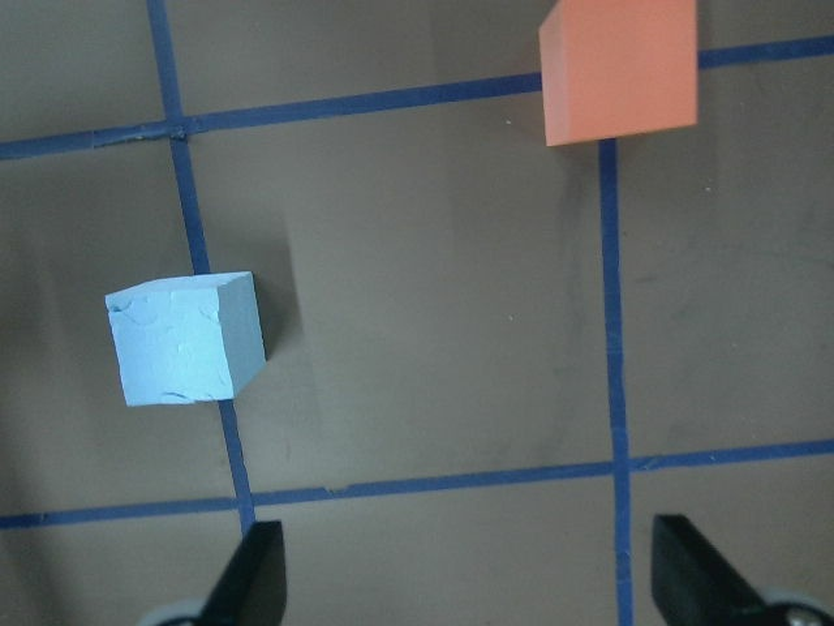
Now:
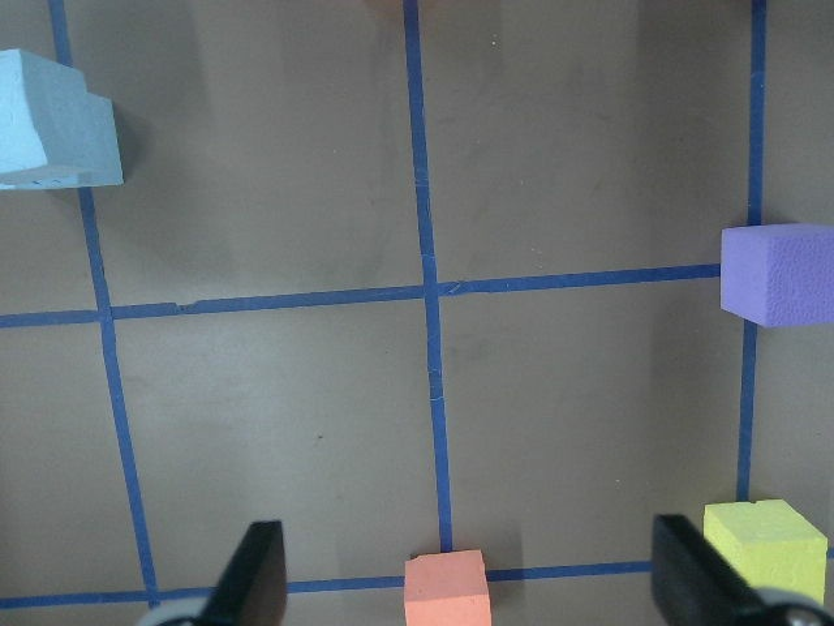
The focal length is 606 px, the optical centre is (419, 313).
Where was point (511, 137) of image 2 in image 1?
[723, 295]
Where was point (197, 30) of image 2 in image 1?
[349, 188]
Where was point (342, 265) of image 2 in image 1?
[517, 442]
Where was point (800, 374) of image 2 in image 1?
out of view
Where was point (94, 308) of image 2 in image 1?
[232, 495]
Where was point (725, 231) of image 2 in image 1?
out of view
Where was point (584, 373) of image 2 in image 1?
[796, 549]
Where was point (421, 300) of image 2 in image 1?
[609, 477]
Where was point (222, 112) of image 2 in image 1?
[379, 279]
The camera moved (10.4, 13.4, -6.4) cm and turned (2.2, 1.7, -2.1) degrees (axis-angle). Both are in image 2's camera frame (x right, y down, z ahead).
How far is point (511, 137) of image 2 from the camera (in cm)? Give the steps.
Same point in image 1: (723, 295)
Lens distortion: small
With the camera's turn undone = (723, 295) rotated by (-2.2, -1.7, 2.1) degrees = (701, 329)
Parallax in y = 329 - 137 = 192 px
Pixels from centre = 329 - 313 = 16 px
Depth = (focal length * move down - pixels from centre * move ahead) / parallax = (606 * 13.4 - 16 * (-6.4)) / 192 = (8120.4 - (-102.4)) / 192 = 8222.8 / 192 = 42.8 cm
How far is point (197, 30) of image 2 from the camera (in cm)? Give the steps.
Same point in image 1: (349, 188)
Lens distortion: small
With the camera's turn undone = (349, 188) rotated by (-2.2, -1.7, 2.1) degrees = (335, 209)
Parallax in y = 209 - 30 = 179 px
Pixels from centre = 209 - 313 = -104 px
Depth = (focal length * move down - pixels from centre * move ahead) / parallax = (606 * 13.4 - (-104) * (-6.4)) / 179 = (8120.4 - 665.6) / 179 = 7454.8 / 179 = 41.6 cm
